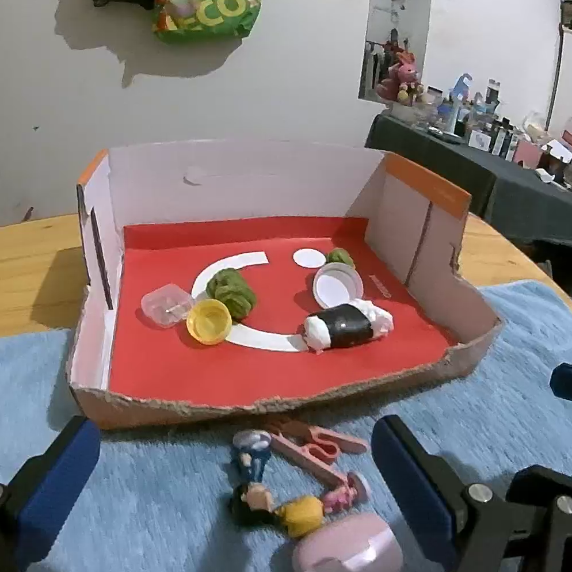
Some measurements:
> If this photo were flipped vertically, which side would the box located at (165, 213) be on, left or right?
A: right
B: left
B
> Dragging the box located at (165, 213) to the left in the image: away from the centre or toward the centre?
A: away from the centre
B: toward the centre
A
